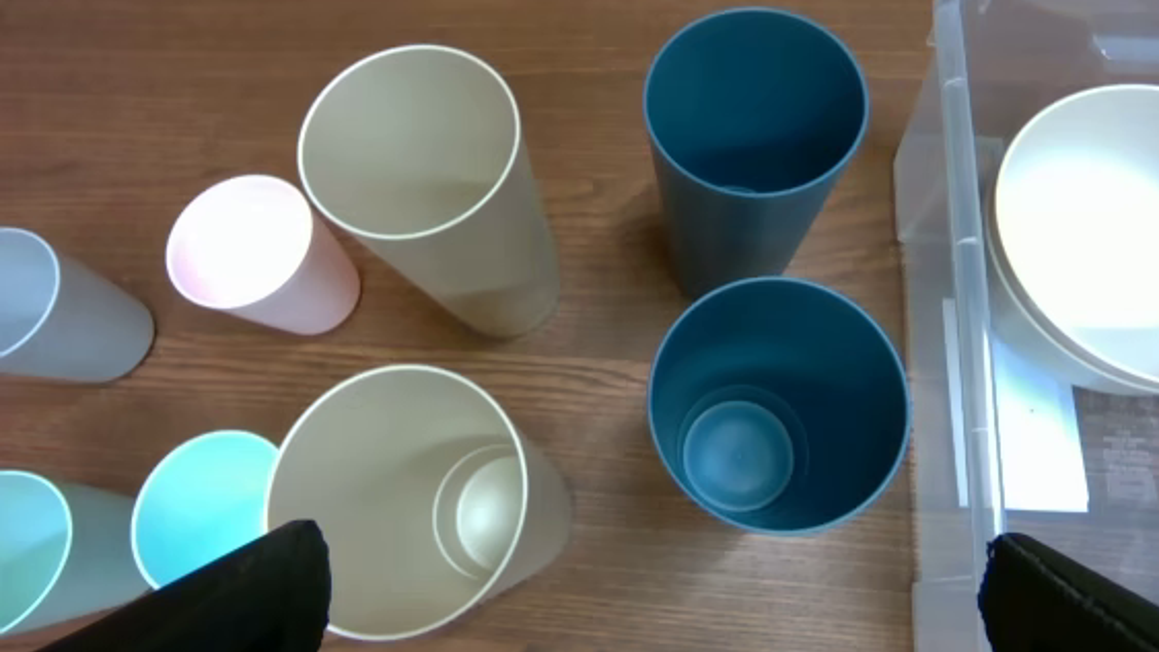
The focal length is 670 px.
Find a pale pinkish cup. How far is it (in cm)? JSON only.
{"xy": [258, 264], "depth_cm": 36.5}
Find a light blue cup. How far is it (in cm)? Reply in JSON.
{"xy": [198, 513], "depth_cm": 33.7}
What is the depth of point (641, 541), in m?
0.38
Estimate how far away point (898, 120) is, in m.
0.45
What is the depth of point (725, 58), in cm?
30.1
